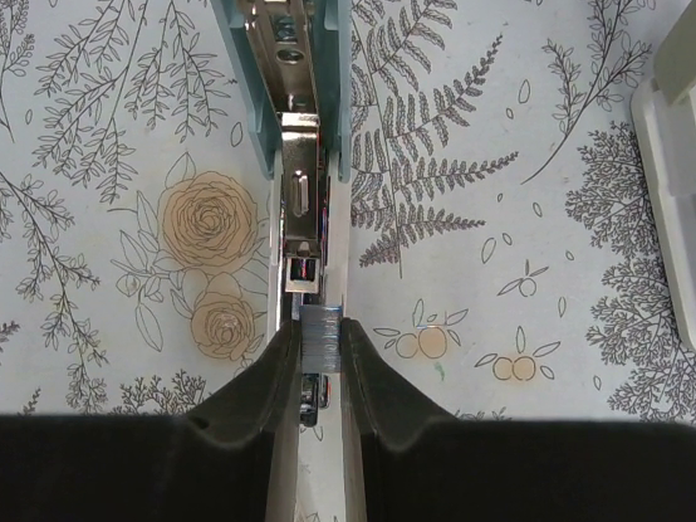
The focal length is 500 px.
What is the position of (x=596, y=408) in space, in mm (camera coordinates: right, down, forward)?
(96, 57, 193)

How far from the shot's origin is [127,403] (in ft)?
0.65

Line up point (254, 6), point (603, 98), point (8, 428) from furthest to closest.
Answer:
point (603, 98)
point (254, 6)
point (8, 428)

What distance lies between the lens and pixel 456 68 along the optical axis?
18.5 centimetres

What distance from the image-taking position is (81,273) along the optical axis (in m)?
0.19

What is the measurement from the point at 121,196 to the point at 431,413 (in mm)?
160

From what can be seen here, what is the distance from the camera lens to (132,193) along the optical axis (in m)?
0.19

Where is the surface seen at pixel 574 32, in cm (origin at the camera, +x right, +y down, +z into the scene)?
(8.3, -8.4, 18.3)

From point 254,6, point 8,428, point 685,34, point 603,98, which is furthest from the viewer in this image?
point 603,98

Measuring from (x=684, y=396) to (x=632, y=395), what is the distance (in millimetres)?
19

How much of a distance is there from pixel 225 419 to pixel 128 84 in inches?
6.34

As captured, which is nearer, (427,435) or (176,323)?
(427,435)

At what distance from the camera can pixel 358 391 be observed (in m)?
0.09

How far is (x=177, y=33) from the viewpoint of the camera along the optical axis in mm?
186

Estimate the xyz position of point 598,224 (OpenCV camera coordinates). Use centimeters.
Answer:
(9.4, -1.4, 18.8)

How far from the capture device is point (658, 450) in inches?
1.30

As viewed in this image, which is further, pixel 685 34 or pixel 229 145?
pixel 229 145

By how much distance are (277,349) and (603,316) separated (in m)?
0.14

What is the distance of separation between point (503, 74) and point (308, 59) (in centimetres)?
10.3

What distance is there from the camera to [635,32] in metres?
0.18

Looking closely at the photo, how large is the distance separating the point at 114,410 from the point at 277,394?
5.65 inches

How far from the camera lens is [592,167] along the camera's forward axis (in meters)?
0.19

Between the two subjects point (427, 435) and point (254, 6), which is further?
point (254, 6)
